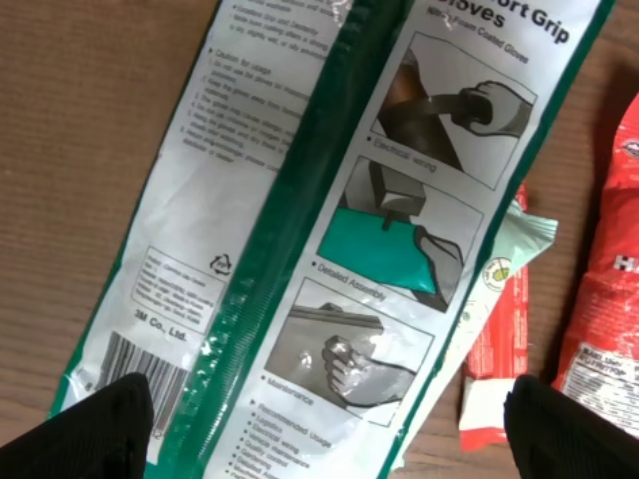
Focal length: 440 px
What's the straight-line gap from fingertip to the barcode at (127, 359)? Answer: 10.4 centimeters
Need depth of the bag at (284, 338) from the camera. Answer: 15.5 centimeters
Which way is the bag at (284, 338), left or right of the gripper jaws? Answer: left
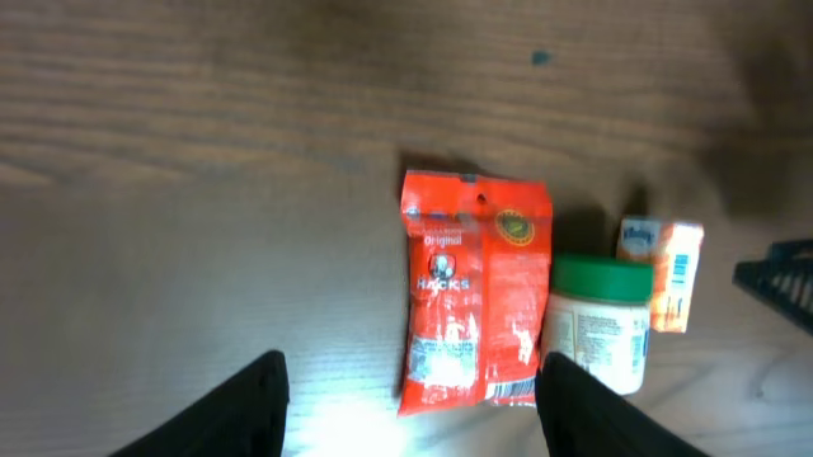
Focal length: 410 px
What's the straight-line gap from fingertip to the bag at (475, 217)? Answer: 19.0 centimeters
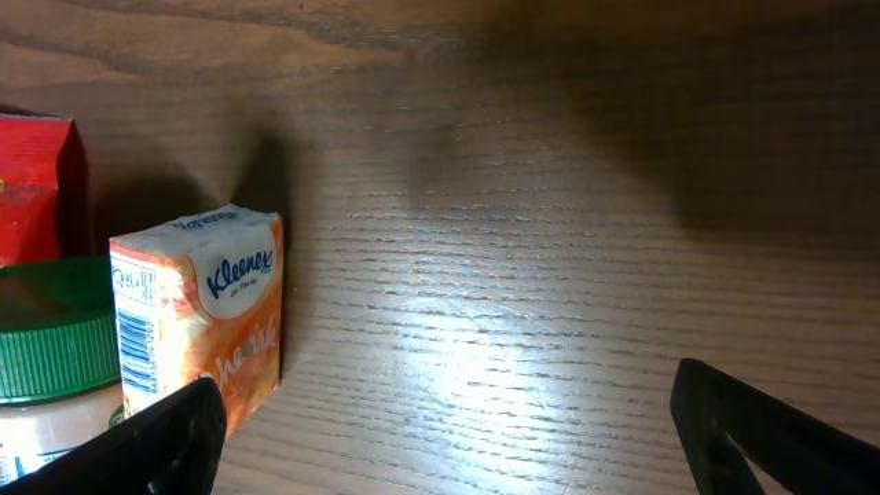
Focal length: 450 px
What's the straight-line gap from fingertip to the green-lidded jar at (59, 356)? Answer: 11.7 centimeters
